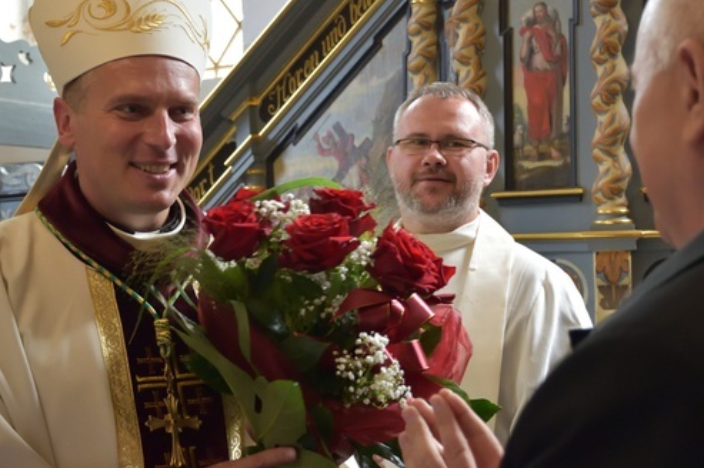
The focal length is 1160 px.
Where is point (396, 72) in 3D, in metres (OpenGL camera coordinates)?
(0.26, 0.93, -6.68)

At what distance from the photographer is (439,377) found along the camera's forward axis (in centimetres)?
212

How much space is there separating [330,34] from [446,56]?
953 millimetres

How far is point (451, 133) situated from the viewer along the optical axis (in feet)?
13.0

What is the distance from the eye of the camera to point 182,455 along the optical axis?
2.42m

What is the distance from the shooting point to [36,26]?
2763 millimetres

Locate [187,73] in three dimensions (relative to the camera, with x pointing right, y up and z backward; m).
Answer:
(-0.37, 0.36, -2.61)

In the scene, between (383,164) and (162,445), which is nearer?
(162,445)

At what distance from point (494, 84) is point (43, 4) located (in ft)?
11.9

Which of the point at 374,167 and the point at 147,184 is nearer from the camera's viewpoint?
the point at 147,184

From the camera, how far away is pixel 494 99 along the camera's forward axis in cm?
607

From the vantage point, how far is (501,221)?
604cm

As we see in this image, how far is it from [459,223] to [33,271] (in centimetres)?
187

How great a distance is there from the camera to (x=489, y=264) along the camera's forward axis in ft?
12.6

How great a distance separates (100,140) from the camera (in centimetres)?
244

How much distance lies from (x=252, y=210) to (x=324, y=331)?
26 centimetres

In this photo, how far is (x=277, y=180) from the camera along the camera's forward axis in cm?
733

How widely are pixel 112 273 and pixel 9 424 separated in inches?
16.2

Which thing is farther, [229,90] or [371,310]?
[229,90]

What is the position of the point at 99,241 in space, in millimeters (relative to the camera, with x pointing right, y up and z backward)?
(-550, -17, -2514)

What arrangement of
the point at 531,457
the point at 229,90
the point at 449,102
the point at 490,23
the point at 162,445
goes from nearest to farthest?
the point at 531,457 < the point at 162,445 < the point at 449,102 < the point at 490,23 < the point at 229,90

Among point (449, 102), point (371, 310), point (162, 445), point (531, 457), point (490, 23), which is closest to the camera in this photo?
point (531, 457)

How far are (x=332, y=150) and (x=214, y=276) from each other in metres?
4.99
